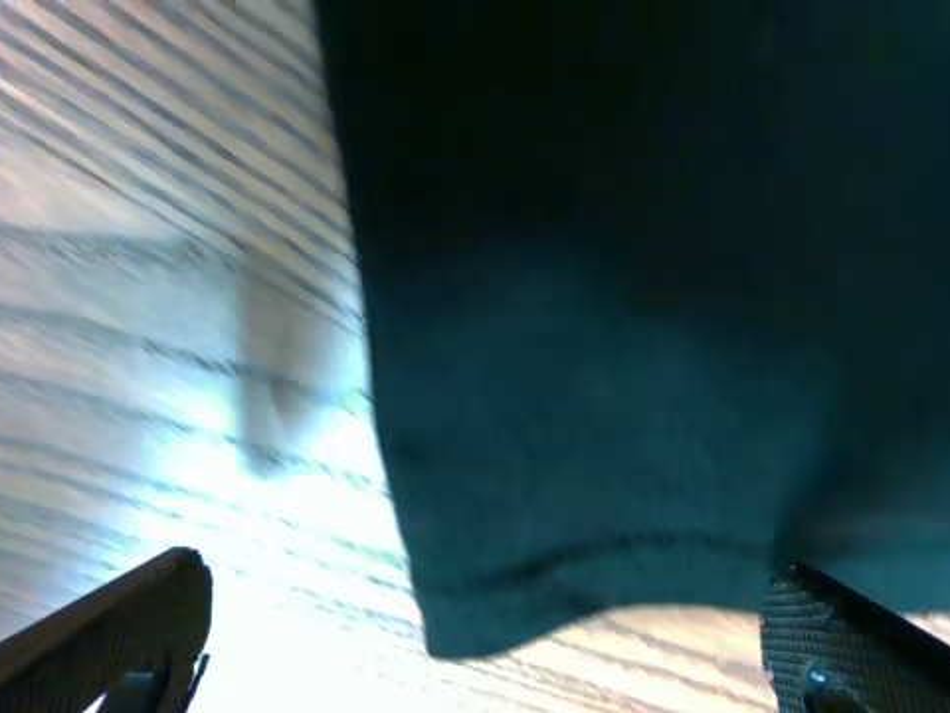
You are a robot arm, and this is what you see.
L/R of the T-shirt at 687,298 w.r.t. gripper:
right
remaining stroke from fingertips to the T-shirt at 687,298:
1.0cm
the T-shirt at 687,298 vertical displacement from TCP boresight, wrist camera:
up 4.1cm
